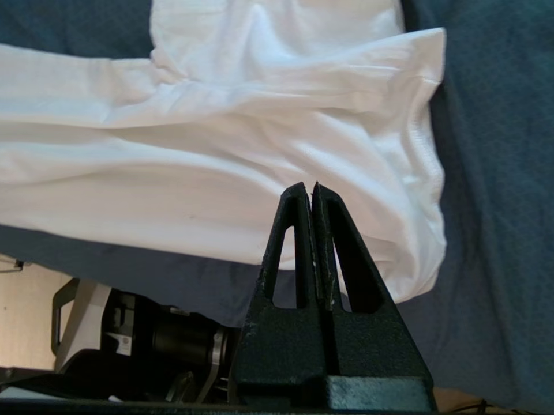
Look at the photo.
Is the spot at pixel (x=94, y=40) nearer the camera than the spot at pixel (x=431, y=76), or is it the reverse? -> The spot at pixel (x=431, y=76).
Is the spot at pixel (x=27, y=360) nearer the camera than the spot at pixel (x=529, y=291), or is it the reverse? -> The spot at pixel (x=529, y=291).
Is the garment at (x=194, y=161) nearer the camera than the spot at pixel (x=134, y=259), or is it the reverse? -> The garment at (x=194, y=161).
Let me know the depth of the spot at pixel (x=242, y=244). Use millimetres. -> 331 mm.
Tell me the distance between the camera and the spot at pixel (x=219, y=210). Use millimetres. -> 330 mm.
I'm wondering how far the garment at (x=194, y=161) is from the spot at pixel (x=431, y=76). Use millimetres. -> 199 mm.
